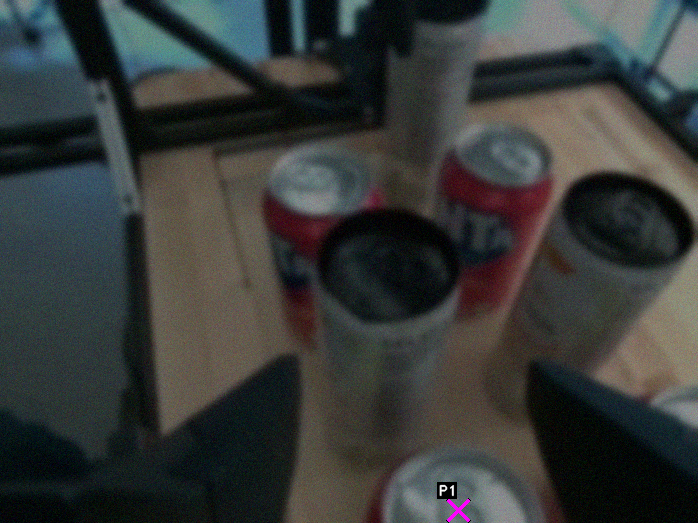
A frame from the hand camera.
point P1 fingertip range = 86 mm
